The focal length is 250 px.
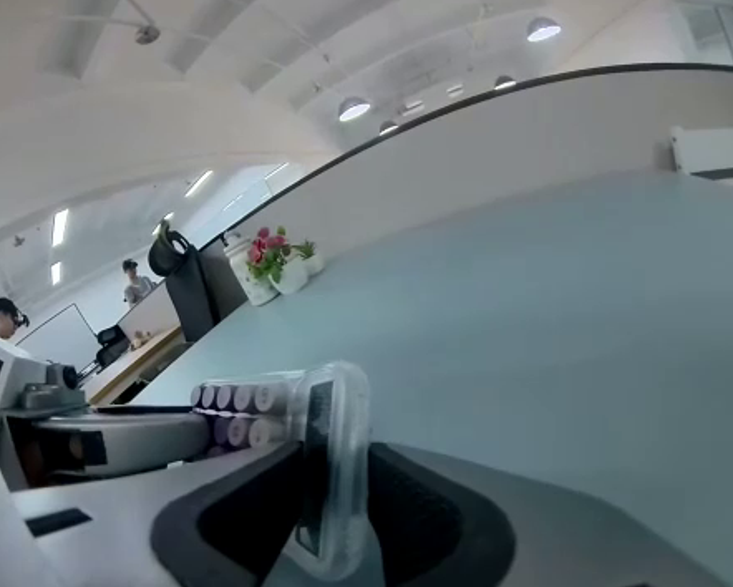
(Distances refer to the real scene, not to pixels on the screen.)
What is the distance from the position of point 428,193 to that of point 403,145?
5.07 inches

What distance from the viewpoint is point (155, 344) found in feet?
3.295

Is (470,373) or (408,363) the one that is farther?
(408,363)

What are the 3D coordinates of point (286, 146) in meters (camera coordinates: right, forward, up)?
(-1.356, 3.979, 2.610)

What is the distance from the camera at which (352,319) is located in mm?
325

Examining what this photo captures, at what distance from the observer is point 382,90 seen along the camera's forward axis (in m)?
4.800

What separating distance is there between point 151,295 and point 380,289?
1.403 metres

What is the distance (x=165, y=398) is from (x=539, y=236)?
2.109ft

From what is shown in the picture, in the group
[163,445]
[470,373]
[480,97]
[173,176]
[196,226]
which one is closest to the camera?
[163,445]

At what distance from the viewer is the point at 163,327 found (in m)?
1.190

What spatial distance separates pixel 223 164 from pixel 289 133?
185.3cm

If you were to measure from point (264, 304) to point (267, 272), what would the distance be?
0.113 m

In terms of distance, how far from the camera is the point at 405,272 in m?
0.394

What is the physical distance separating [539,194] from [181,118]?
369.2 cm

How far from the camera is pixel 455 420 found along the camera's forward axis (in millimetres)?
139

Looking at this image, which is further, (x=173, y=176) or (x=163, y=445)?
(x=173, y=176)

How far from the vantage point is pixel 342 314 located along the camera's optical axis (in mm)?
351

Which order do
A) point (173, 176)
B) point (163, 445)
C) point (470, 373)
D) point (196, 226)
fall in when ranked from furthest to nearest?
point (196, 226) > point (173, 176) > point (470, 373) > point (163, 445)

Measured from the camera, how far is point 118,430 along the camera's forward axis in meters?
0.083

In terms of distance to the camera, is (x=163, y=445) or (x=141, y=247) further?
(x=141, y=247)

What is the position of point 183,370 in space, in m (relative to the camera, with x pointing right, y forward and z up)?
(-0.372, 0.417, -0.153)

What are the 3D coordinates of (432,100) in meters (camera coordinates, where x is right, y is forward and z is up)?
(1.507, 4.837, 4.258)

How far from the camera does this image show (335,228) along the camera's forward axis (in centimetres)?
69.9
